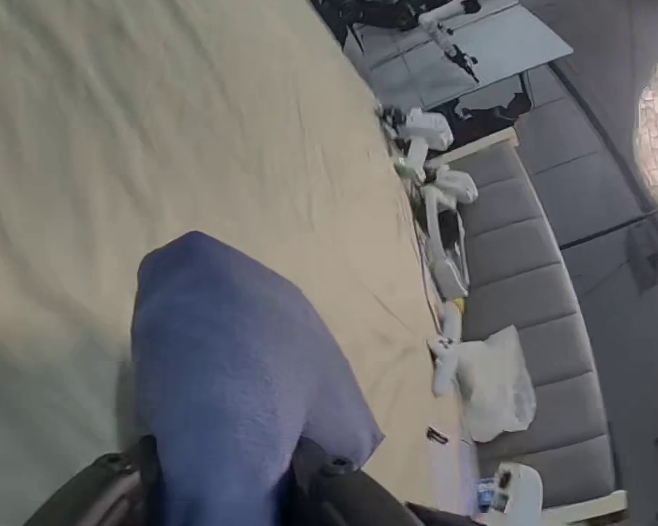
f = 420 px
<question>Let me know whether the spot at x=472, y=217 is farther from the camera than 3000 mm.
[a] No
[b] Yes</question>
<answer>a</answer>
<question>Let me know whether the spot at x=307, y=273 is farther from the camera than 700 mm.
[a] Yes
[b] No</question>
<answer>b</answer>
<question>Let me know whether the spot at x=41, y=387 is farther from the camera than 70 mm.
[a] No
[b] Yes</question>
<answer>b</answer>
<question>Let me know whether the spot at x=256, y=200 is farther from the camera than 190 mm.
[a] Yes
[b] No</question>
<answer>a</answer>
<question>Let me know whether the spot at x=493, y=300 is farther from the camera than 2000 mm.
[a] Yes
[b] No</question>
<answer>b</answer>
